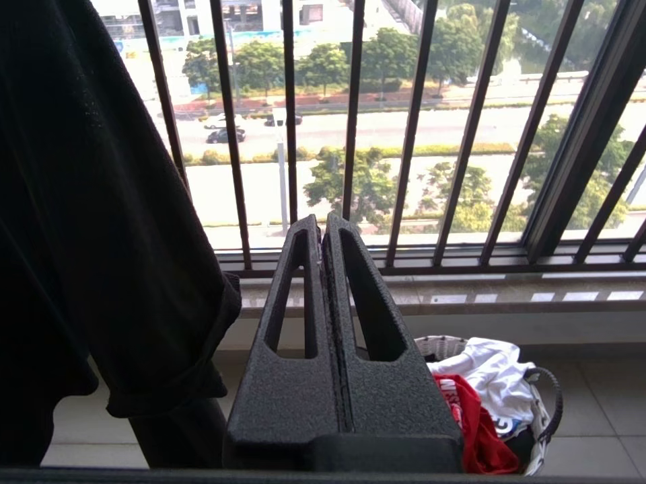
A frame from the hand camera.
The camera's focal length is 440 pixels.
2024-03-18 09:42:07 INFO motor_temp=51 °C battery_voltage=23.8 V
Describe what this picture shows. A black gripper points toward a barred balcony window overlooking a road and trees, with dark fabric hanging on the left and a basket of clothes on the floor.
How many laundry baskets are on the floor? There is one laundry basket on the floor.
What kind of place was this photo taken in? A tiled balcony high above a road
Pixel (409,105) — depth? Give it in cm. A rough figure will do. About 91 cm
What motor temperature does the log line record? The log line records a motor temperature of 51 °C.
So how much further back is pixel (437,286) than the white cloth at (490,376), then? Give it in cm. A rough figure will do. About 28 cm
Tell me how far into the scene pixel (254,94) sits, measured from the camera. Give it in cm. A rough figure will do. About 88 cm
